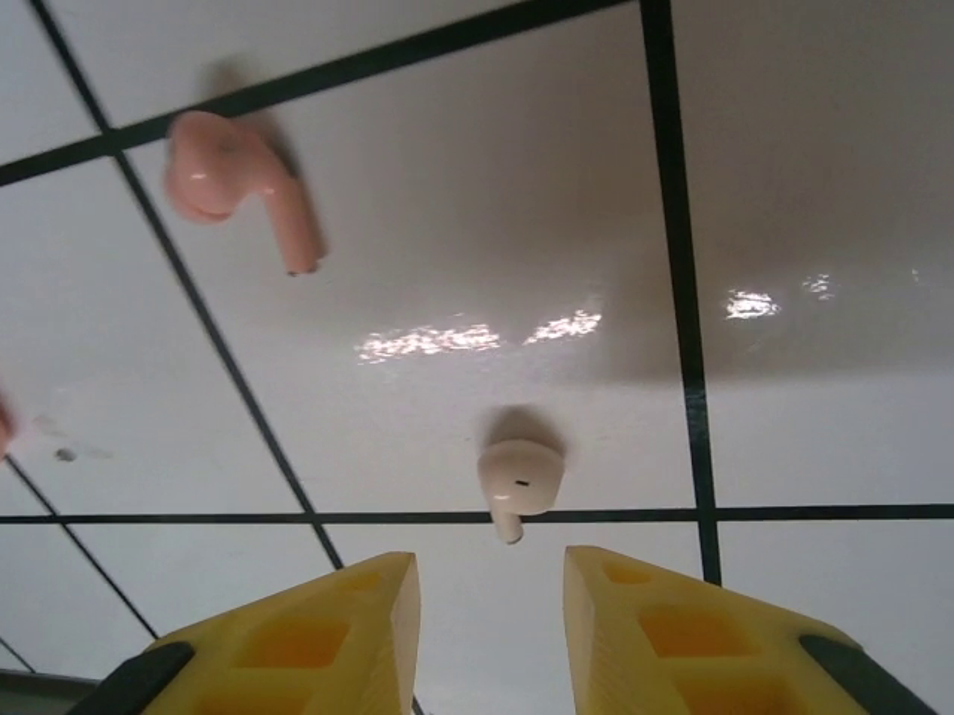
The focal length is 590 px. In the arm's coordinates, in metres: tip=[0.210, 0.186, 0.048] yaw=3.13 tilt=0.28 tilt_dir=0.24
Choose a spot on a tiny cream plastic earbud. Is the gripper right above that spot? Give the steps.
Tiny cream plastic earbud: at (520, 478)
Where the gripper would land: (531, 449)
Error right in the picture ≈ -0.001 m
Error up in the picture ≈ -0.005 m
Picture right, in the arm's axes = (cos(yaw), sin(yaw)) = (cos(3.13), sin(3.13)) = (-1.000, 0.012)
Picture up, in the arm's axes = (-sin(yaw), cos(yaw)) = (-0.012, -1.000)
Move = error right · picture right + error up · picture up = -0.001 · (-1.000, 0.012) + (-0.005) · (-0.012, -1.000) = (0.001, 0.005) m
Goal = tip + move = (0.210, 0.186) + (0.001, 0.005) = (0.211, 0.191) m
Distance to move = √(0.001² + 0.005²) = 0.005 m
Lined up (within 0.02 m)? 0.005 < 0.02, so yes
